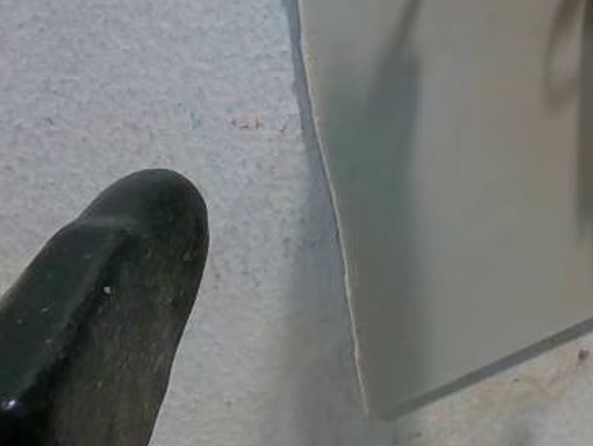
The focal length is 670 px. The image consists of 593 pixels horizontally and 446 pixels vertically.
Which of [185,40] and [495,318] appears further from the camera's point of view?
[495,318]

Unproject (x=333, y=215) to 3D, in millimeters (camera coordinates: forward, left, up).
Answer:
(202, -11, 2)

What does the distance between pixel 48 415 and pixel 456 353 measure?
19.7cm

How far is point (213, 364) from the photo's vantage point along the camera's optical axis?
21.0cm

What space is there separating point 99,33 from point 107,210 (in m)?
0.090

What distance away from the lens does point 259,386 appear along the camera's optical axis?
219mm

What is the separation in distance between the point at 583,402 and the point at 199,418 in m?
0.159

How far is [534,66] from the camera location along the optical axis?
0.660 feet

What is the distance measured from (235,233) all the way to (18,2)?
0.265 ft

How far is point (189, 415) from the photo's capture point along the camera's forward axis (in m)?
0.215

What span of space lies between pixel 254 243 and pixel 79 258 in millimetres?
124

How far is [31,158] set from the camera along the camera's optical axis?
0.170m

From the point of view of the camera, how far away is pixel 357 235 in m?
0.207

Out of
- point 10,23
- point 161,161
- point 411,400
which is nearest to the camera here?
point 10,23

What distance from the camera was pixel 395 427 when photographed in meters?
0.244

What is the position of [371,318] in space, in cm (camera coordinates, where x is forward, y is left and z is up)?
(22.1, -2.4, -3.1)

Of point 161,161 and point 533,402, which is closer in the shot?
point 161,161

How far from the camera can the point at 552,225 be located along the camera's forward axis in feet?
0.750

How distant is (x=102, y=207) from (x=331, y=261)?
0.123 meters

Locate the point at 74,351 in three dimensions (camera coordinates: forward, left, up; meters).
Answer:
(0.064, 0.020, -0.011)

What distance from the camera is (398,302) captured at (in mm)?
222

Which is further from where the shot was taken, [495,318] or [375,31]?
[495,318]

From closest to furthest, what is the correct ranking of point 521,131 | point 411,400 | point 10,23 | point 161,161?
point 10,23 → point 161,161 → point 521,131 → point 411,400
